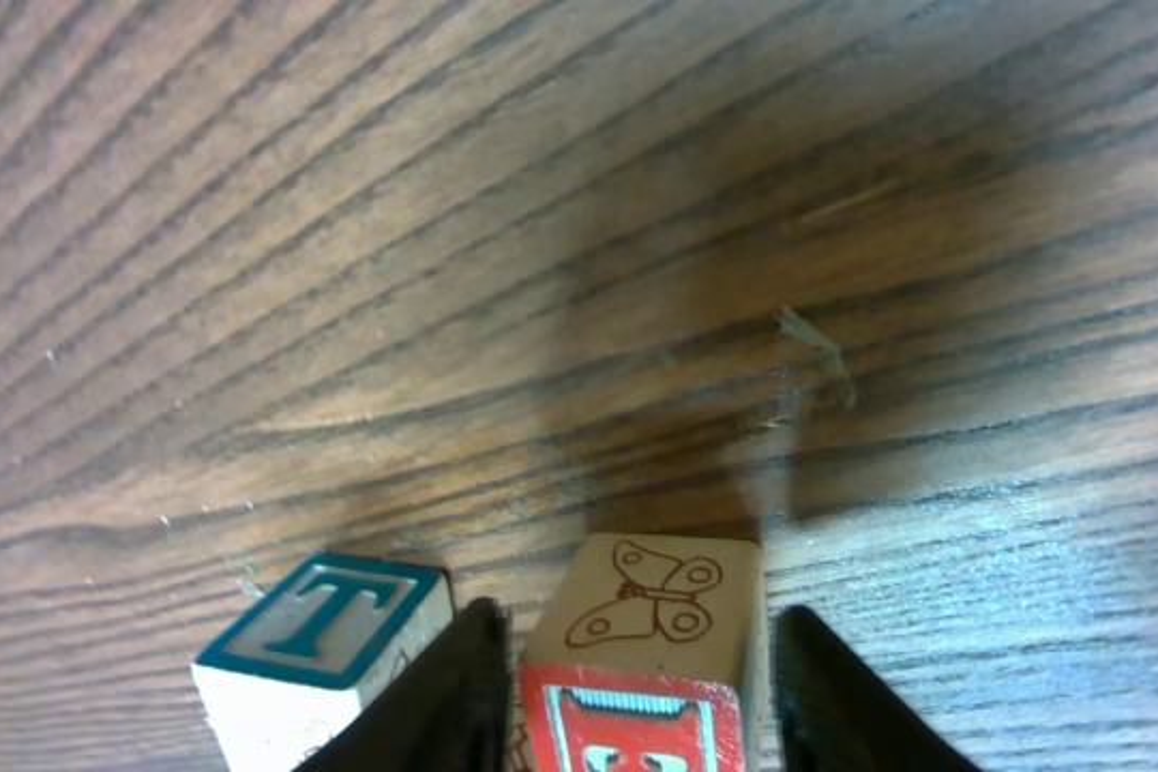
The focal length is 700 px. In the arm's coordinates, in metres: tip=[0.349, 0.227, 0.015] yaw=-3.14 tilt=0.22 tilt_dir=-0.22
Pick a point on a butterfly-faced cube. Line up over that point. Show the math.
Butterfly-faced cube: at (644, 678)
Going straight down, the gripper lands at: (657, 638)
Gap right in the image ≈ 0.001 m
Gap up in the image ≈ 0.004 m
Image right, in the arm's axes = (cos(yaw), sin(yaw)) = (cos(-3.14), sin(-3.14)) = (-1.000, -0.002)
Image up, in the arm's axes = (-sin(yaw), cos(yaw)) = (0.002, -1.000)
Move = gap right * image right + gap up * image up = 0.001 * (-1.000, -0.002) + 0.004 * (0.002, -1.000) = (-0.001, -0.004) m
New position = tip + move = (0.349, 0.227) + (-0.001, -0.004) = (0.348, 0.223) m
Distance to move = sqrt((-0.001)^2 + (-0.004)^2) = 0.004 m
Lined up before moving (within 0.02 m)? 0.004 < 0.02, so yes
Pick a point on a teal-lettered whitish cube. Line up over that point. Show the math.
Teal-lettered whitish cube: at (309, 655)
Going straight down, the gripper lands at: (657, 638)
Gap right in the image ≈ -0.057 m
Gap up in the image ≈ -0.014 m
Image right, in the arm's axes = (cos(yaw), sin(yaw)) = (cos(-3.14), sin(-3.14)) = (-1.000, -0.002)
Image up, in the arm's axes = (-sin(yaw), cos(yaw)) = (0.002, -1.000)
Move = gap right * image right + gap up * image up = -0.057 * (-1.000, -0.002) + (-0.014) * (0.002, -1.000) = (0.057, 0.014) m
New position = tip + move = (0.349, 0.227) + (0.057, 0.014) = (0.406, 0.241) m
Distance to move = sqrt(0.057^2 + 0.014^2) = 0.059 m
Lined up before moving (within 0.02 m)? 0.059 >= 0.02, so no
